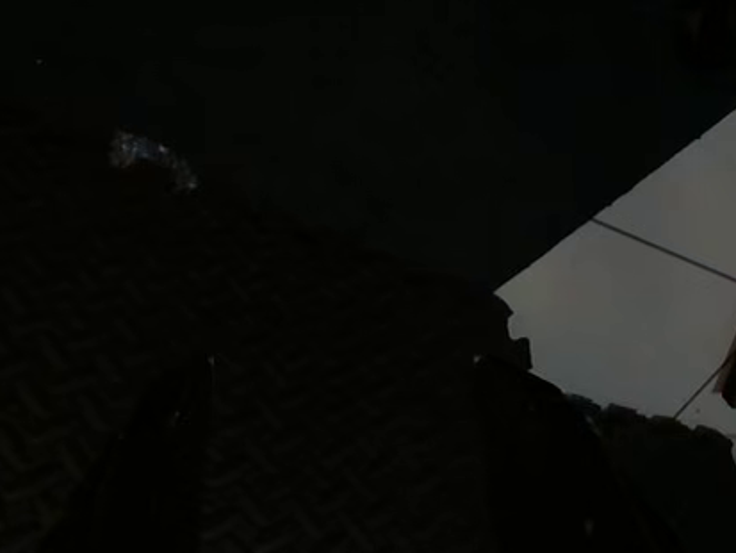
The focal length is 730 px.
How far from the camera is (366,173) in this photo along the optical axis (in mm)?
550

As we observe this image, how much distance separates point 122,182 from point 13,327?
6.09 inches

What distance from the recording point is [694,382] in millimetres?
728

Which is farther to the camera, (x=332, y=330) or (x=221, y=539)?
(x=332, y=330)

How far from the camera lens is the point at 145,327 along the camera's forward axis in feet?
1.323

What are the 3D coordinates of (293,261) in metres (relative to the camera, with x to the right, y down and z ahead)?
(-0.053, -0.011, 0.515)

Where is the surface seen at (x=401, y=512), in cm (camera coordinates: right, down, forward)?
(1.8, 12.8, 39.3)

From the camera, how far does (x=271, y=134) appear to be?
1.712 ft

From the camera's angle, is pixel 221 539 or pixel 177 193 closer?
pixel 221 539

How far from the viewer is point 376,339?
19.21 inches

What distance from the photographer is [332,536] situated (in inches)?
14.47

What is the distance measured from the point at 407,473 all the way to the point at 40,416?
200mm

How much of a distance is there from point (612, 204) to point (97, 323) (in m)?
0.444

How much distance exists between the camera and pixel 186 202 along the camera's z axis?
0.505 meters

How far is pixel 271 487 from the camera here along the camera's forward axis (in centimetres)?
37.0

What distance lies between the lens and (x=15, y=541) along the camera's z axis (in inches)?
11.82

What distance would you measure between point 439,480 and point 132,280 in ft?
0.704

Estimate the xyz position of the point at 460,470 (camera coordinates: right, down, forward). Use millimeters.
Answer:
(54, 114, 432)

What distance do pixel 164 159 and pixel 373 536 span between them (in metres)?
0.287

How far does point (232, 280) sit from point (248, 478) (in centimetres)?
14.5
